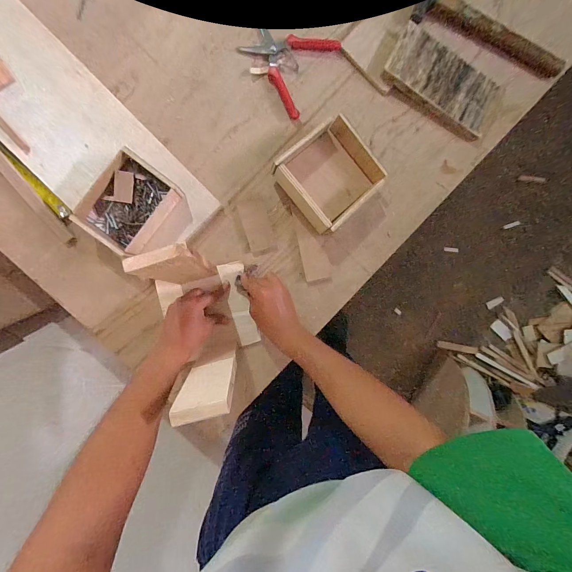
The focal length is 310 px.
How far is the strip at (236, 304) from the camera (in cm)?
55.8
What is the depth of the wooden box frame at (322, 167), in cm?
54.2
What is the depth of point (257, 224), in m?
0.56
